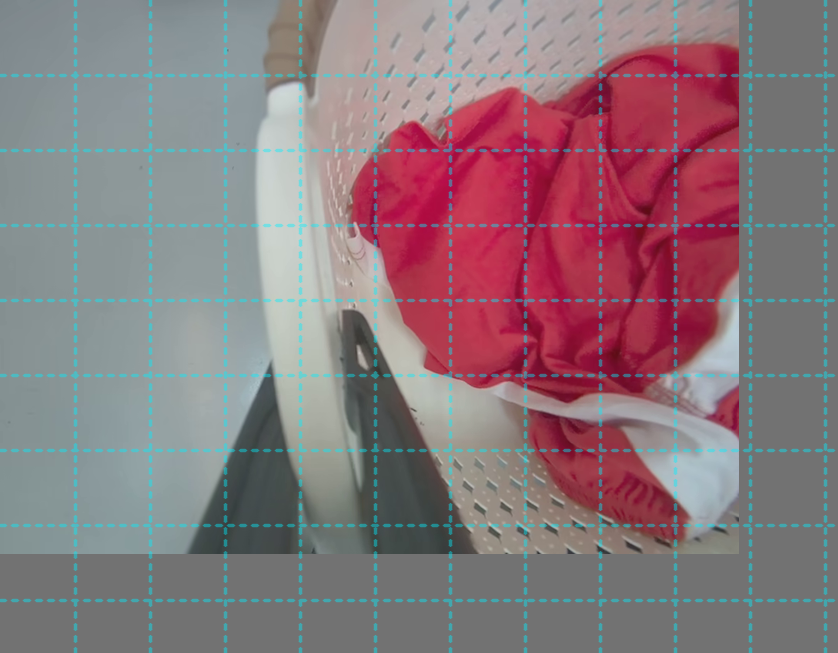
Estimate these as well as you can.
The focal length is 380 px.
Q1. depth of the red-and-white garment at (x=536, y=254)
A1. Its depth is about 7.4 in.

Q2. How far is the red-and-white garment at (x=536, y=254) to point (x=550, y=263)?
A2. Around 0.3 in, point to point.

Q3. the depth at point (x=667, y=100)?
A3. About 6.5 in.

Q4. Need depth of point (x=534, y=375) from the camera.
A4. Somewhere near 7.3 in.

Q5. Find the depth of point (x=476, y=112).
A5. It's roughly 7.1 in from the lens.

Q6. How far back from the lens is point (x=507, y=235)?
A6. Depth: 7.6 in.

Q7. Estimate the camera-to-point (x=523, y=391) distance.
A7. It's roughly 7.3 in from the lens.

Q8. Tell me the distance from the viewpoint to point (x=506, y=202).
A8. Looks like 7.5 in.

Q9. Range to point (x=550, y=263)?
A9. Looks like 7.3 in.

